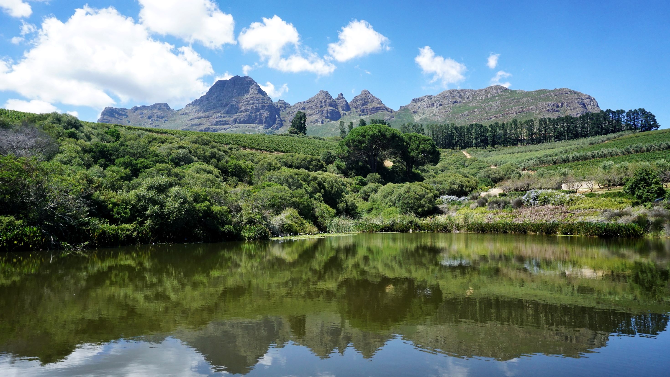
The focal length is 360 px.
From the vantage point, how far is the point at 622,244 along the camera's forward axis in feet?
70.0

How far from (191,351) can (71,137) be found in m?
40.5

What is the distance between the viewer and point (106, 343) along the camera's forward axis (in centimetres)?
572

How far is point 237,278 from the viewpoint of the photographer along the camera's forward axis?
11.1m

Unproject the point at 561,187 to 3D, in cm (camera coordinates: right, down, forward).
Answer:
(2911, -9, 4622)

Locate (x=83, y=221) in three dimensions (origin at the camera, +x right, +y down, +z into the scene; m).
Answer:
(-14.05, 1.85, 20.06)

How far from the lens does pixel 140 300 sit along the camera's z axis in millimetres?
8367

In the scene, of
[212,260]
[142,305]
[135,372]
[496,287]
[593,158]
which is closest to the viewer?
[135,372]

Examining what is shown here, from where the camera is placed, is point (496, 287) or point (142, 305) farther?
point (496, 287)

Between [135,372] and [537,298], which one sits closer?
[135,372]

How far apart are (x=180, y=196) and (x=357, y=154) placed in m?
45.9

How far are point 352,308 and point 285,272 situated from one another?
509 cm

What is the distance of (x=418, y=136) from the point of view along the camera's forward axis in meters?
70.7

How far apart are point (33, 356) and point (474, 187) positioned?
57865 millimetres

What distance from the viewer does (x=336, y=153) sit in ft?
224

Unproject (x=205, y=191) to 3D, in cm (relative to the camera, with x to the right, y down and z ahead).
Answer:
(-974, 24, 2712)

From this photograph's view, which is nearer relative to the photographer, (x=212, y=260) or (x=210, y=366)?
(x=210, y=366)

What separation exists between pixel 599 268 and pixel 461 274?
18.4ft

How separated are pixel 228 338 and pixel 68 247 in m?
17.9

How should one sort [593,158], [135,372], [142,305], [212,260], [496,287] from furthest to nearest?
1. [593,158]
2. [212,260]
3. [496,287]
4. [142,305]
5. [135,372]

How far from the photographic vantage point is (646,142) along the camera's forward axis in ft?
244

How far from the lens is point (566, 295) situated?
29.2ft

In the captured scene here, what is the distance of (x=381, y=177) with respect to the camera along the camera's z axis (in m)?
63.9
